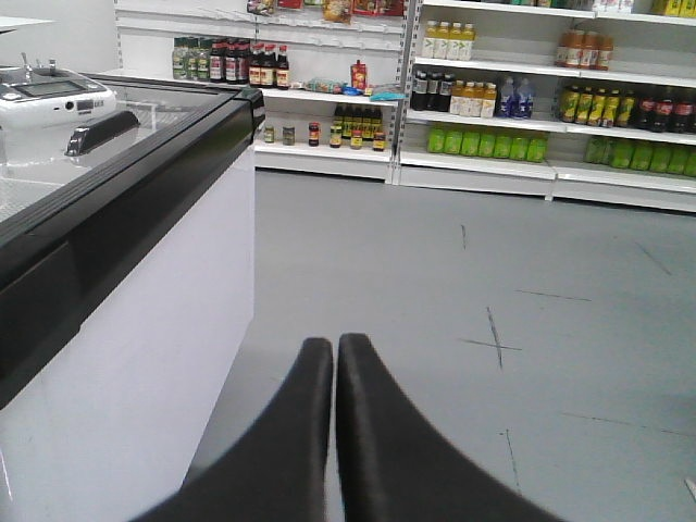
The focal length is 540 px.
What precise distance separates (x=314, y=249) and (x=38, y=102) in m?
1.694

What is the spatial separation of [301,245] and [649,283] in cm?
147.3

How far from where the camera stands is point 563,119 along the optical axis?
10.344ft

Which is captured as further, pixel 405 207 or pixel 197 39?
pixel 197 39

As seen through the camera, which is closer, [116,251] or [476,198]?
[116,251]

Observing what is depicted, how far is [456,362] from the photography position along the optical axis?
1665 millimetres

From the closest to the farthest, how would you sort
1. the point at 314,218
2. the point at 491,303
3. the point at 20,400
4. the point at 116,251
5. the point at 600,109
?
the point at 20,400
the point at 116,251
the point at 491,303
the point at 314,218
the point at 600,109

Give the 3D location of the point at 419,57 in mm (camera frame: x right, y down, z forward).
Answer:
(471, -1024, 3047)

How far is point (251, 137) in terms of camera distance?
3.272ft

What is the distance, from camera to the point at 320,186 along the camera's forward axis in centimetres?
307.4

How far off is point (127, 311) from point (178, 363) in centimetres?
20.0

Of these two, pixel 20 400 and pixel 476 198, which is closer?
pixel 20 400

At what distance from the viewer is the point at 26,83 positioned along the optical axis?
0.728 metres

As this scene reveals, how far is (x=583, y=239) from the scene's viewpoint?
8.657 ft

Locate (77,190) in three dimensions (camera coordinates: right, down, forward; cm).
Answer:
(-22.6, -4.2, 47.5)

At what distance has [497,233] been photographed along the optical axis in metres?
2.634

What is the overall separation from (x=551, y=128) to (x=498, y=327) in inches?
65.04

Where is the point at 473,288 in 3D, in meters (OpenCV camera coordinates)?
(0.540, 0.198, 2.110)

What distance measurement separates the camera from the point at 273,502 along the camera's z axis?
0.239 ft

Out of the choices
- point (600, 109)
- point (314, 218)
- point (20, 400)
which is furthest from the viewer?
point (600, 109)

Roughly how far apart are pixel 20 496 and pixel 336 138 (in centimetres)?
298.3

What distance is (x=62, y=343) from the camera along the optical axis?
407 millimetres

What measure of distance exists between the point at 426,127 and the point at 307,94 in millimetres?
825
